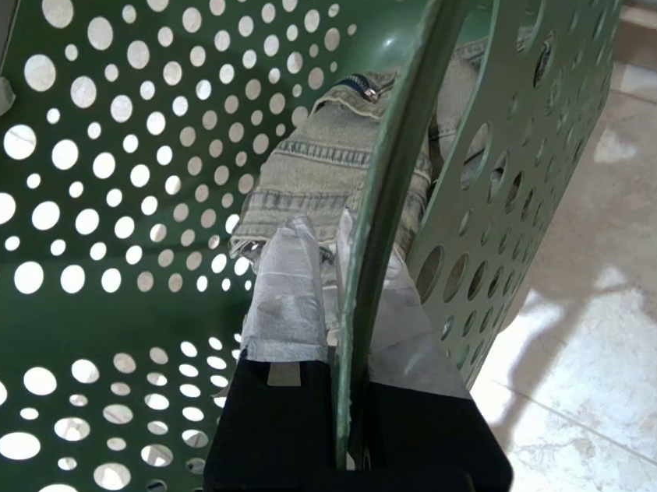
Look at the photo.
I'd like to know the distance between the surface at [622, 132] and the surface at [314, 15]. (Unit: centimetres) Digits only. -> 36.9
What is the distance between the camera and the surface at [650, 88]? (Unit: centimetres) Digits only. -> 55.0
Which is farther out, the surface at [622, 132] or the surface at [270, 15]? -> surface at [622, 132]
